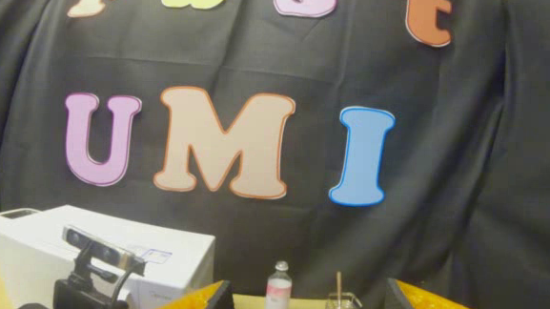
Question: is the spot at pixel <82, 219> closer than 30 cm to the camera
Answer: no

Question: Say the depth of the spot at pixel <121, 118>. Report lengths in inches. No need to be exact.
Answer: roughly 32 in

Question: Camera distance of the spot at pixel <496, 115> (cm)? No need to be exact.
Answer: roughly 75 cm

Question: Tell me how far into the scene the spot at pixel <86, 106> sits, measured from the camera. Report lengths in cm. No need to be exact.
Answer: roughly 81 cm

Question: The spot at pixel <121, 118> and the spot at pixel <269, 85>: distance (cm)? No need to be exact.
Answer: roughly 44 cm

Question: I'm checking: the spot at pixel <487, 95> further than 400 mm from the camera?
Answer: yes

